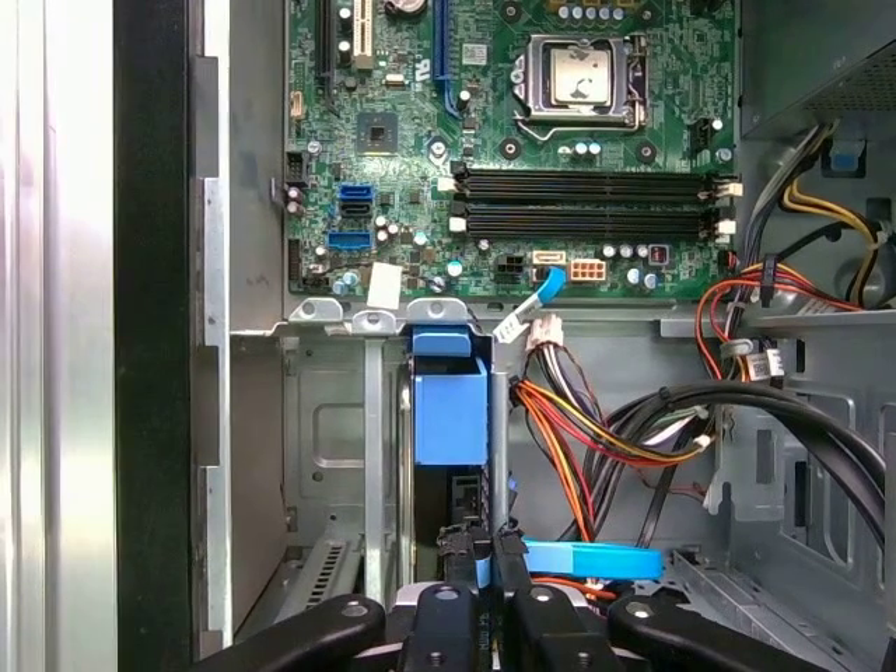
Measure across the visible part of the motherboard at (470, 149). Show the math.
Real span ≈ 24.9 cm
Opposite edges: (287, 149), (734, 149)
Apparent span = 734 − 287 = 447 px
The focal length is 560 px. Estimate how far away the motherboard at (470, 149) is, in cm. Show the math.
Depth = focal length × real span ÷ apparent span = 560 × 24.9 ÷ 447 = 31.2 cm
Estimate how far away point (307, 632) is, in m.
0.096
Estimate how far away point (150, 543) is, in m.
0.141
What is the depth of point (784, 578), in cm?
27.0
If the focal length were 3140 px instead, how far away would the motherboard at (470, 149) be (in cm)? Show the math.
Depth = focal length × real span ÷ apparent span = 3140 × 24.9 ÷ 447 = 174.9 cm
